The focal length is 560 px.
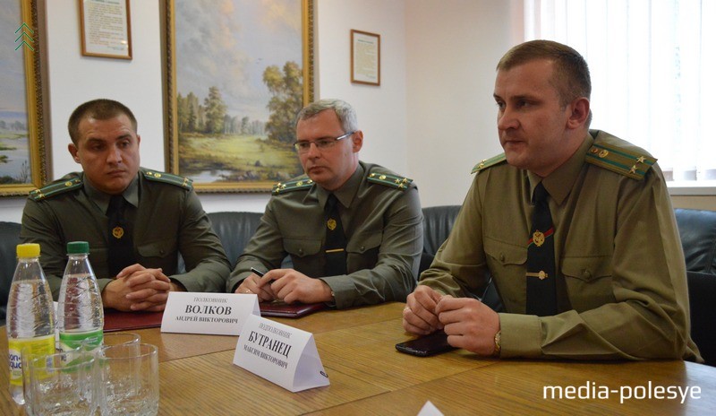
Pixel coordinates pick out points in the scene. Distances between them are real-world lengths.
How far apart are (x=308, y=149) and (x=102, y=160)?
85 cm

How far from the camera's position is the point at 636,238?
4.69ft

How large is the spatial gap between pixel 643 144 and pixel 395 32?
230cm

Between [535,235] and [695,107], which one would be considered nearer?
[535,235]

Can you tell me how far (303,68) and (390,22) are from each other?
96 cm

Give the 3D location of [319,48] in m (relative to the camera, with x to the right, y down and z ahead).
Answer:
(-0.30, -1.20, 4.25)

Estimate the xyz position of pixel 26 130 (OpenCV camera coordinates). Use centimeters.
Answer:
(-185, -43, 312)

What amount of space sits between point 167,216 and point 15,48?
1.46m

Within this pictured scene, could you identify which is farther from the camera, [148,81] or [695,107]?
[148,81]

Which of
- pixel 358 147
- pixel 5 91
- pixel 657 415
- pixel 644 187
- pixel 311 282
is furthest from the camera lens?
pixel 5 91

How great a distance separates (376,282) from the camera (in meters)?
1.99

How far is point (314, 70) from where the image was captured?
4277 millimetres

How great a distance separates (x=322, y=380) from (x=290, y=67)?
11.1 feet

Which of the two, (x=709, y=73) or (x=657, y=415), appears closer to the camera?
(x=657, y=415)

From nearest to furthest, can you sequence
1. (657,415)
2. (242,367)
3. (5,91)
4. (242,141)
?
1. (657,415)
2. (242,367)
3. (5,91)
4. (242,141)

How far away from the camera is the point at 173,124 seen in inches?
143

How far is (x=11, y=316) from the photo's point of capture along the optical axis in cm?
112

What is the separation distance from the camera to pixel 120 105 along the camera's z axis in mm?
2379

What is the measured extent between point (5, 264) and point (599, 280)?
2.73 metres

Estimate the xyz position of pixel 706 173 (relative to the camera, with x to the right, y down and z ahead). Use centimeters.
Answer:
(179, -18, 288)

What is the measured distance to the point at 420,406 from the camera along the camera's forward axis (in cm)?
97

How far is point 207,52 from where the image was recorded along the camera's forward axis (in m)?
3.79

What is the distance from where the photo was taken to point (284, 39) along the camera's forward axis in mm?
4109
